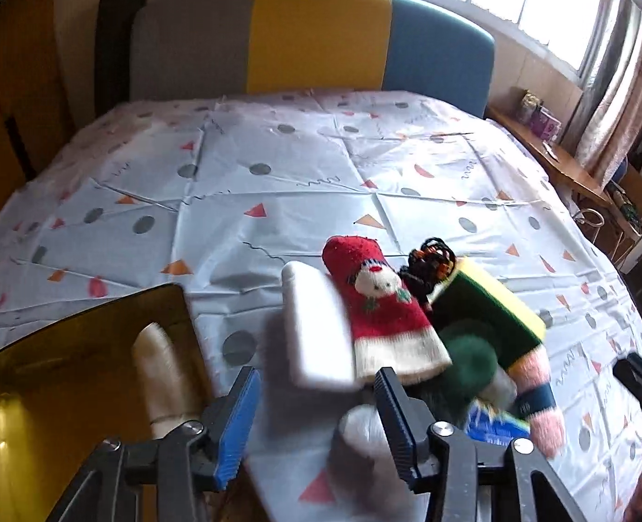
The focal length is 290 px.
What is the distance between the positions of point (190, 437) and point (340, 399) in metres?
0.145

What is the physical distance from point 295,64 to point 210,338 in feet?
2.438

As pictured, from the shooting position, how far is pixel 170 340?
0.170 meters

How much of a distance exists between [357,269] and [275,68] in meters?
0.702

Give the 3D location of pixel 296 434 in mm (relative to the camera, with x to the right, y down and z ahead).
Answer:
(-17, 117, 169)

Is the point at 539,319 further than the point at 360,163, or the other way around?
the point at 360,163

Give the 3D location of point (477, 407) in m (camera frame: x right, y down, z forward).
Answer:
(0.123, 0.110, 0.177)

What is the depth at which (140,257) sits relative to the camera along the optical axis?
0.250 meters

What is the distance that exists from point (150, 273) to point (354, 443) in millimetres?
230

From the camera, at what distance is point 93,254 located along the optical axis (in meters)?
0.247

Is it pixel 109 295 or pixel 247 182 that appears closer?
pixel 109 295

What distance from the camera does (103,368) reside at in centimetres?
17.1

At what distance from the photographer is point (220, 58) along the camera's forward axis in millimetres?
605

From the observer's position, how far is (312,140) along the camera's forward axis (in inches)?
17.60

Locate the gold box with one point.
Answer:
(67,390)

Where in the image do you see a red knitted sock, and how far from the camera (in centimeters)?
(379, 297), 20.9 centimeters

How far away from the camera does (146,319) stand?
0.588 feet

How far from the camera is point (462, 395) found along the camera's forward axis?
187mm

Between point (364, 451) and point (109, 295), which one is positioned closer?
point (364, 451)
